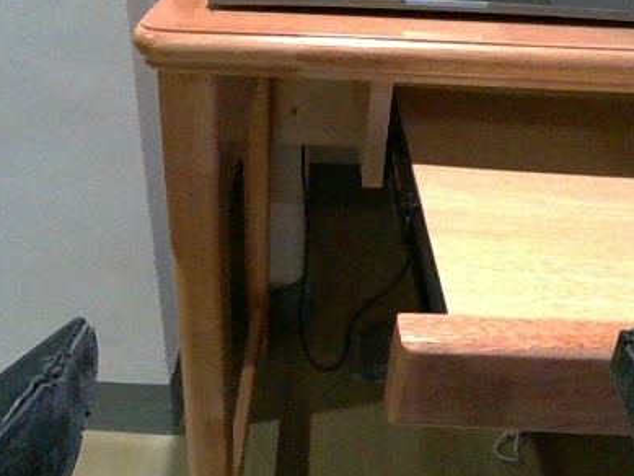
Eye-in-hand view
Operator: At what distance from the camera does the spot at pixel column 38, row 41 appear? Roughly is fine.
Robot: 66 centimetres
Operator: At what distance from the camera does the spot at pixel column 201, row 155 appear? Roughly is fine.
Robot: 42 centimetres
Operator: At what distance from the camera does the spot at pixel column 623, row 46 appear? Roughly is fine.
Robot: 38 centimetres
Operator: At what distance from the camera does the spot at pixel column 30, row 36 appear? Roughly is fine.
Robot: 65 centimetres
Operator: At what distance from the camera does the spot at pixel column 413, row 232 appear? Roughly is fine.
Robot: 36 centimetres
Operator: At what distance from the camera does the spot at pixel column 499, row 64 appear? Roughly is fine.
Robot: 37 centimetres
